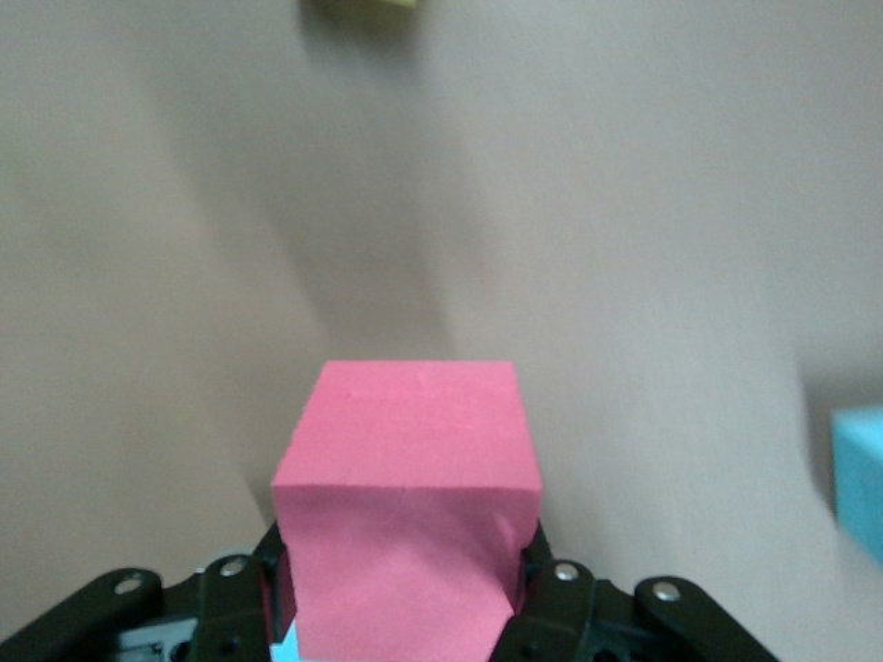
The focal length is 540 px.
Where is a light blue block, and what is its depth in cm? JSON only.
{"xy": [857, 428], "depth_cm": 24.7}
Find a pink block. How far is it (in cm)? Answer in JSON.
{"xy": [406, 483], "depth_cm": 11.5}
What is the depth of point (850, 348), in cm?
25.1
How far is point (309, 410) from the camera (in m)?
0.141
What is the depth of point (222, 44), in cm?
26.6
